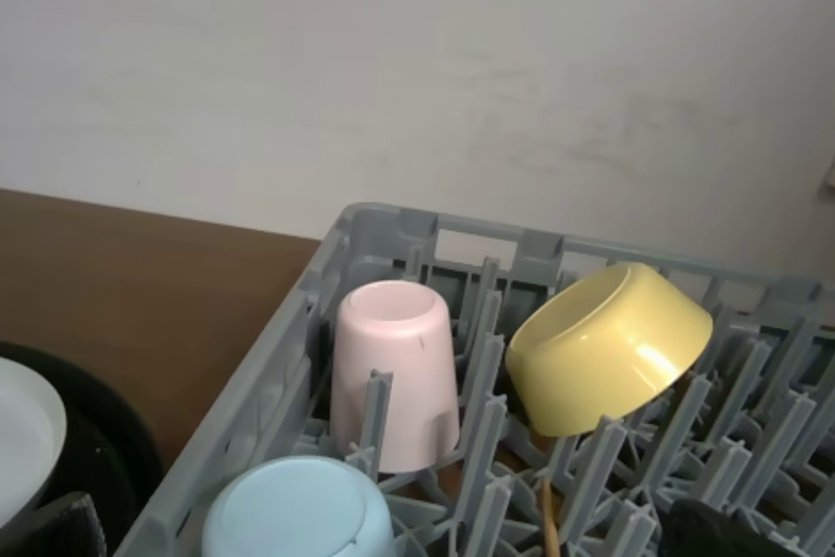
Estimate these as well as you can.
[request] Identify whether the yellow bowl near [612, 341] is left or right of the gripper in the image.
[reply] Right
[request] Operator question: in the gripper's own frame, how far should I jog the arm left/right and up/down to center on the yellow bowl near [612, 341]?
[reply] Right by 121 mm and down by 63 mm
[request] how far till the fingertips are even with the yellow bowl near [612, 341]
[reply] 190 mm
